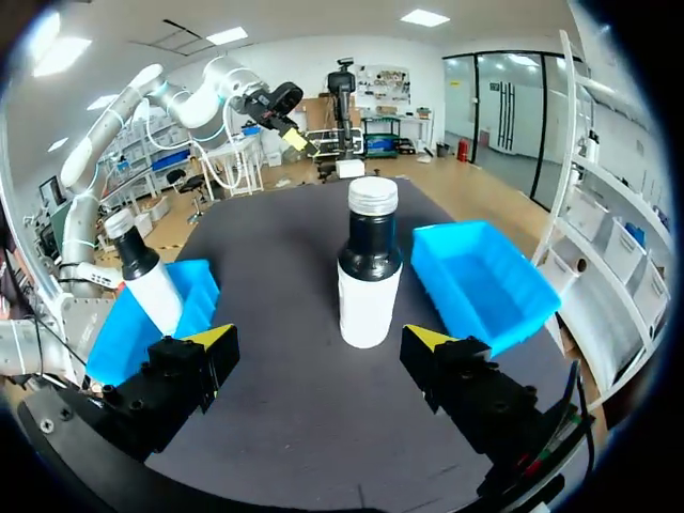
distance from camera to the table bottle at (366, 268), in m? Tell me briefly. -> Approximately 0.19 m.
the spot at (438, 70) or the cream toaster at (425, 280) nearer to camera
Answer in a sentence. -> I don't see the cream toaster anywhere in the frame.
